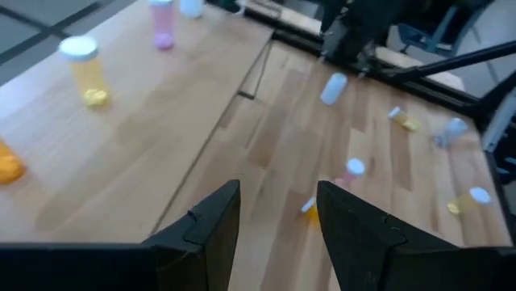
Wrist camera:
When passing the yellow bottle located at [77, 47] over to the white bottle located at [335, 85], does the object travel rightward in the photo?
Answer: Yes.
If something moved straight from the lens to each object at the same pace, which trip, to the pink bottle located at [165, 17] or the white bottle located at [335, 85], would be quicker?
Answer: The pink bottle.
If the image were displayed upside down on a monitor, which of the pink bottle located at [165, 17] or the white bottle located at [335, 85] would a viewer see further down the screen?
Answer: The pink bottle.
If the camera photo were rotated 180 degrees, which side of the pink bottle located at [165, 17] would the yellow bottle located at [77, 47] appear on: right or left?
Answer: Right.
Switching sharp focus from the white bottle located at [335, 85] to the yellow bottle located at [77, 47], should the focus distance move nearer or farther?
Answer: Nearer.
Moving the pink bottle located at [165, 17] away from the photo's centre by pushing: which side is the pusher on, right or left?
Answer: Right.
